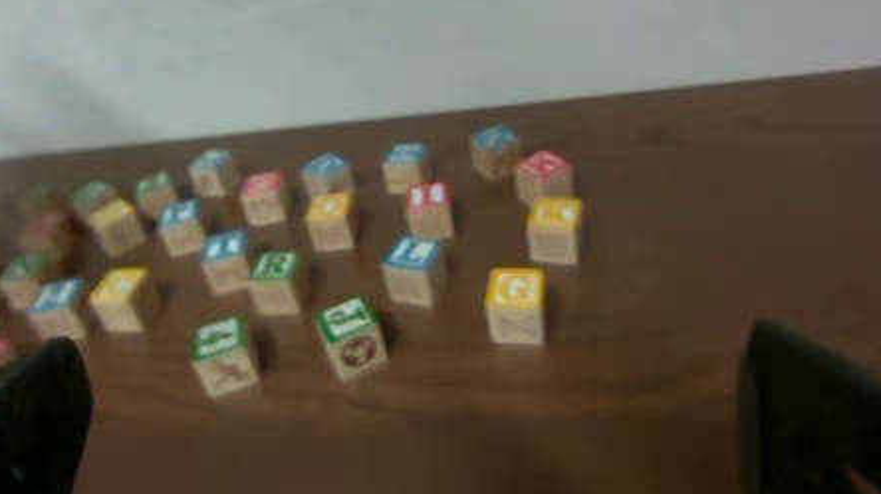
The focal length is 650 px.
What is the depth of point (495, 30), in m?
0.59
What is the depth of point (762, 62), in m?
0.57
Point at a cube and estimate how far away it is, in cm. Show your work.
Location: (352, 336)
Edges: (340, 304), (364, 374)
Size in the image = sqrt((364 - 340)^2 + (374 - 304)^2) = 74 px
Physical size ≈ 4.1 cm
Distance = focal length * physical size / size in the image = 650 * 4.1 / 74 = 36.0 cm
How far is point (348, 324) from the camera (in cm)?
36.0
